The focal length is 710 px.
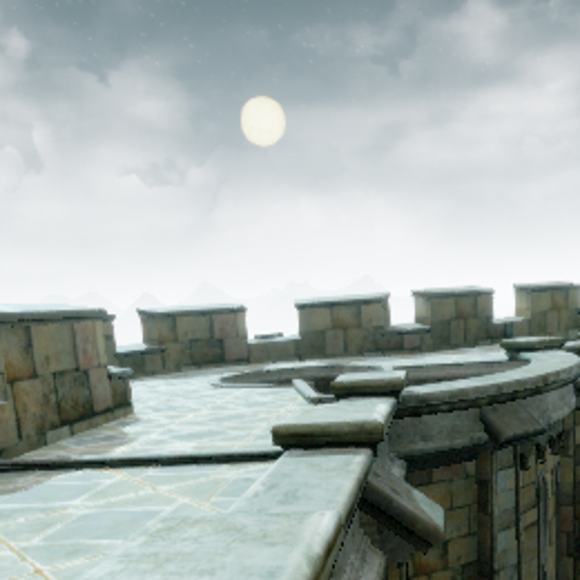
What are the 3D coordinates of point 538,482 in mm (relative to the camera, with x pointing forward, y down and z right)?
(10663, 3051, 3962)

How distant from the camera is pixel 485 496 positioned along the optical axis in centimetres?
959

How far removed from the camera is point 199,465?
6282 mm

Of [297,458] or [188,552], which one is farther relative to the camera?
[297,458]

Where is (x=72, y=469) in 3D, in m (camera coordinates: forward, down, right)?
(6.54, 1.68, -1.98)

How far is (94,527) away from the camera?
4.56 m

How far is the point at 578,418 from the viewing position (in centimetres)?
1532

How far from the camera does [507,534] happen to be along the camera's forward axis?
31.5 feet

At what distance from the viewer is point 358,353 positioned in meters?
18.0

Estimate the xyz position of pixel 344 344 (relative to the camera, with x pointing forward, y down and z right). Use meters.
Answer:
(18.16, 1.49, 1.42)

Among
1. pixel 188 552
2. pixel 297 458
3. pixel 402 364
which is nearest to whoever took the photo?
pixel 188 552

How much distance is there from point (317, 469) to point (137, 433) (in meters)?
3.92

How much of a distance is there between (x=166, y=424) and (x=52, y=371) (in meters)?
1.45

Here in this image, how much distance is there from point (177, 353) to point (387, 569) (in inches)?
483

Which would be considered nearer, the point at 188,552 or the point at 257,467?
the point at 188,552

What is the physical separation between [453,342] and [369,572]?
13.6 meters

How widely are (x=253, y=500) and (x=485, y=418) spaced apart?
591 centimetres

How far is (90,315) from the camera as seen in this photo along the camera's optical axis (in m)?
9.34

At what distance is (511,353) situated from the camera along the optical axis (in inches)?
569

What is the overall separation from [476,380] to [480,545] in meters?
2.41

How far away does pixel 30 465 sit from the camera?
662cm

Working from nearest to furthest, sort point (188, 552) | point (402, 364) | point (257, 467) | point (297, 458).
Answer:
point (188, 552)
point (297, 458)
point (257, 467)
point (402, 364)

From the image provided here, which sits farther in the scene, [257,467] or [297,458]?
[257,467]
